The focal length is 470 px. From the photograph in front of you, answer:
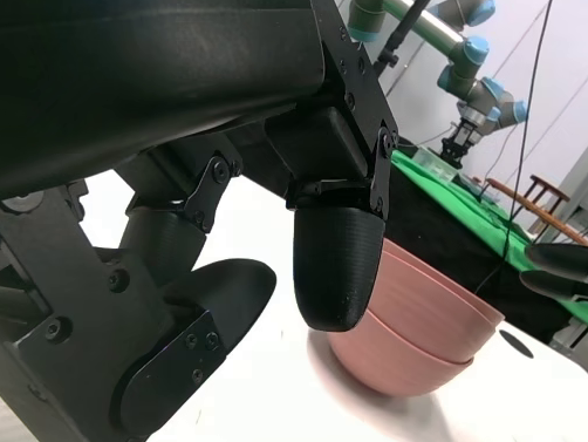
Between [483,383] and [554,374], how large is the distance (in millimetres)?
264

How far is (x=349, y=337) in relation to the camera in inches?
12.09

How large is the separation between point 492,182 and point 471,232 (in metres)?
0.429

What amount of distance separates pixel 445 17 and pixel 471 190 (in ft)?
2.503

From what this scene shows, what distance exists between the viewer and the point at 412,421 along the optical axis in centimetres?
32.9

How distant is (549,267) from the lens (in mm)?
249

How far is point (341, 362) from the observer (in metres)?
0.323

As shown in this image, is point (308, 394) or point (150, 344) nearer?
point (150, 344)

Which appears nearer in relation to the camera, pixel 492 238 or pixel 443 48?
pixel 492 238

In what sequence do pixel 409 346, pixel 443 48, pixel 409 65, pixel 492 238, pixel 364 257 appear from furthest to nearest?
pixel 409 65
pixel 443 48
pixel 492 238
pixel 409 346
pixel 364 257

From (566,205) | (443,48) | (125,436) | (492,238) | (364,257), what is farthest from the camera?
(566,205)

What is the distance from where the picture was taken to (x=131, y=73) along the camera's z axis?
0.062 metres

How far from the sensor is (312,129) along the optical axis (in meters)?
0.120

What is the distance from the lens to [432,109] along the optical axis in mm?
2043

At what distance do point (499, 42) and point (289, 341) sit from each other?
6.829 feet

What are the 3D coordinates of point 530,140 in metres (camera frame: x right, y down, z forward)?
(1.121, -0.384, 2.105)

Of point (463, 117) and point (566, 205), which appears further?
point (566, 205)

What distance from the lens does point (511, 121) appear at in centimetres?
150.4

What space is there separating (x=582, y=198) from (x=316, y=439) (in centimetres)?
162.9

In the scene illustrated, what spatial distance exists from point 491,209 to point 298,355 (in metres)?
1.169

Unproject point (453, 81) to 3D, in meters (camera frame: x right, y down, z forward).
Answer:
(0.472, -0.412, 1.324)

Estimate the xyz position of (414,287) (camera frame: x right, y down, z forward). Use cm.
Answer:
(7.5, 4.2, 28.5)

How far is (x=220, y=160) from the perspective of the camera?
5.96 inches
